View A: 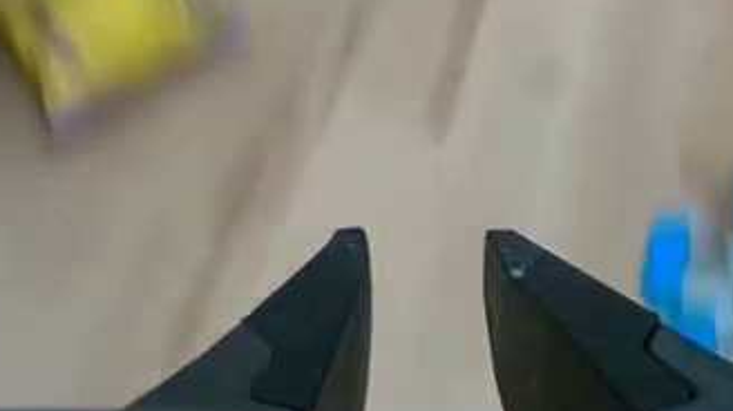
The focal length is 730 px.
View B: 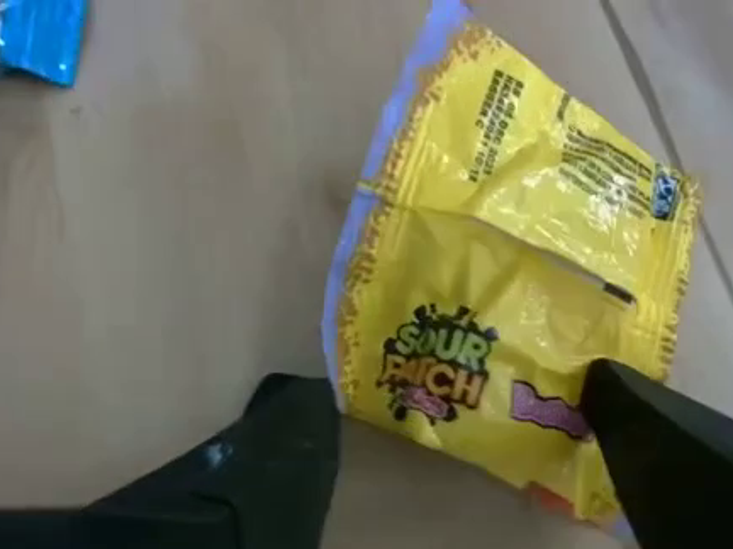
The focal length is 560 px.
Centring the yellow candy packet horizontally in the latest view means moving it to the left.
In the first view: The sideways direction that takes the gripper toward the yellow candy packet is left.
